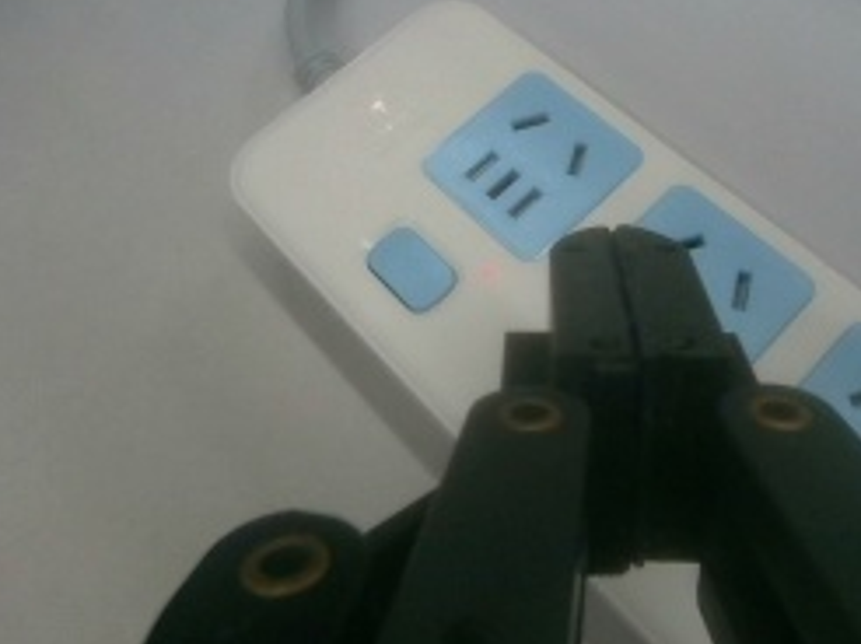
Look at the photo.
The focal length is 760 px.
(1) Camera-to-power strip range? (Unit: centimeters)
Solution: 15.7
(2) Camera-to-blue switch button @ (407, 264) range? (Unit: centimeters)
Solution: 14.7
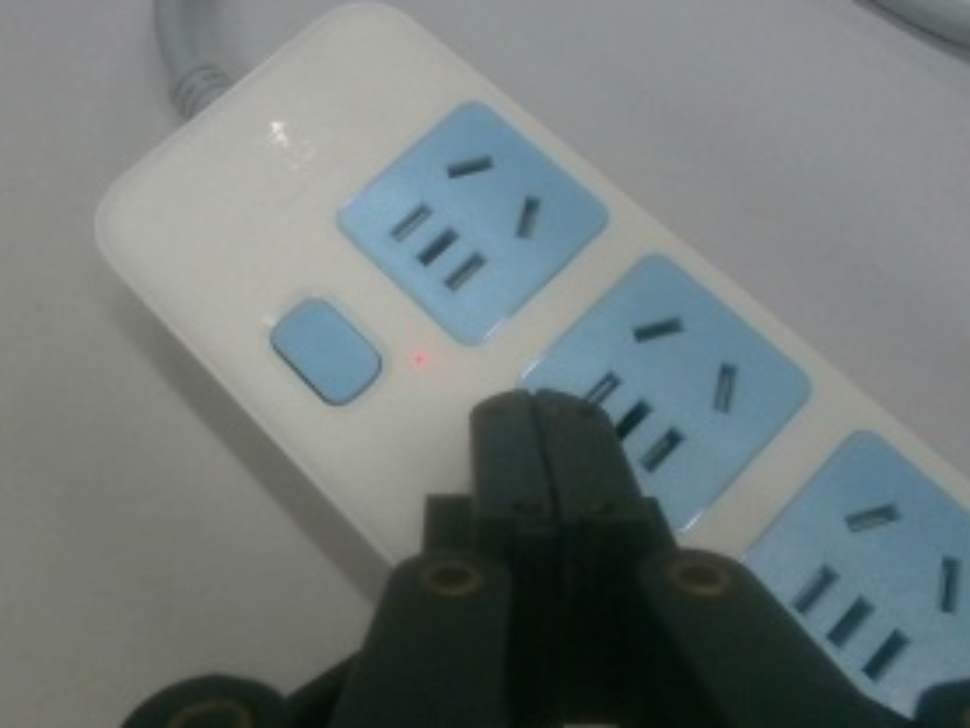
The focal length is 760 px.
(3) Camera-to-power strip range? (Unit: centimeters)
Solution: 12.5
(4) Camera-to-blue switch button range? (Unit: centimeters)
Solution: 12.1
